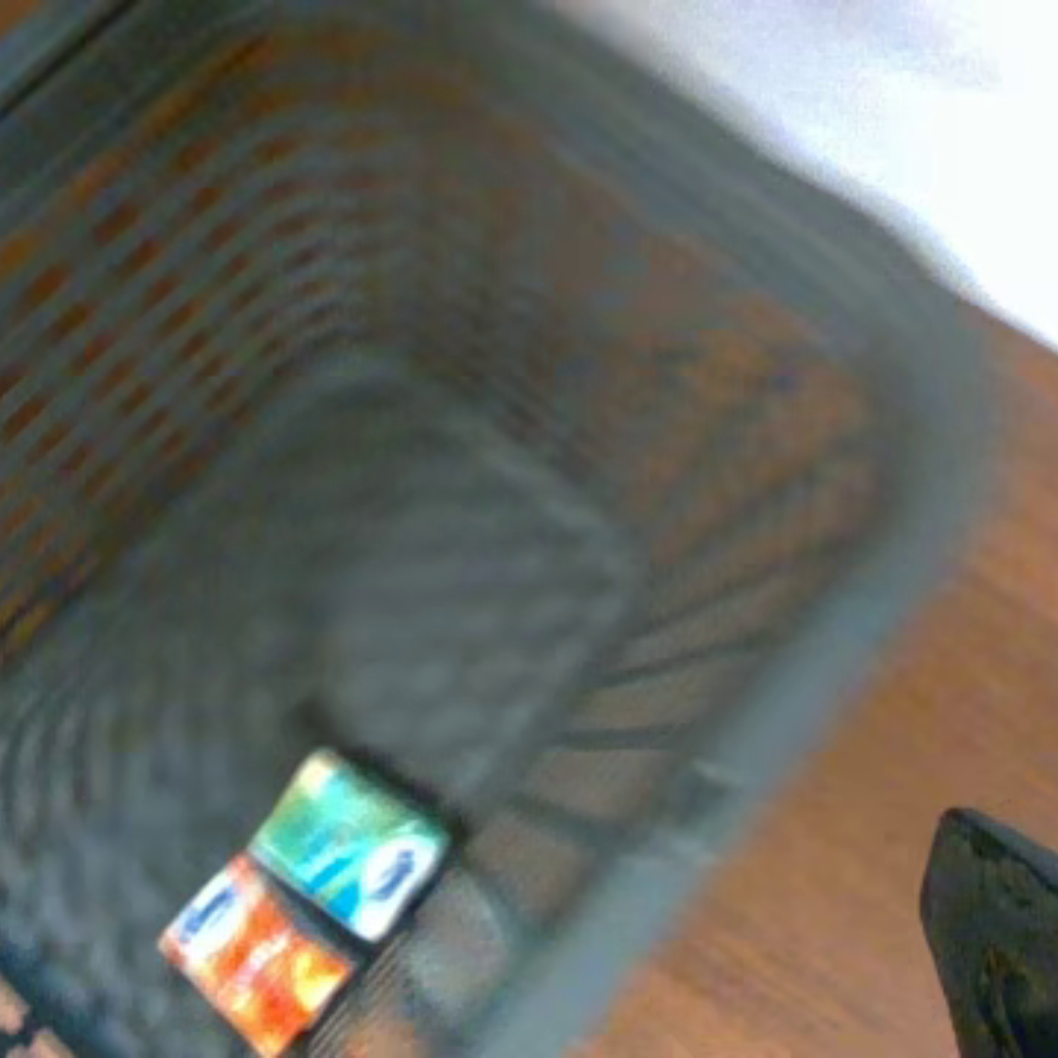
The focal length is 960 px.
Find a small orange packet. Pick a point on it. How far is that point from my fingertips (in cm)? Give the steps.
Where the fingertips would meet: pixel (454, 867), depth: about 9.5 cm
Small orange packet: pixel (268, 974), depth: about 43.0 cm
Ahead = object depth - fingertip depth = 43.0 - 9.5 = 33.5 cm
Right of the fingertips: about -8.7 cm
Down from the fingertips: about 16.7 cm
Total distance = sqrt(ahead^2 + right^2 + down^2) = sqrt(33.5^2 + (-8.7)^2 + 16.7^2) = 38.4 cm
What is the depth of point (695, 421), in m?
0.378
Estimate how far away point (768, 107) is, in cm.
56.5
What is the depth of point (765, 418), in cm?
33.7
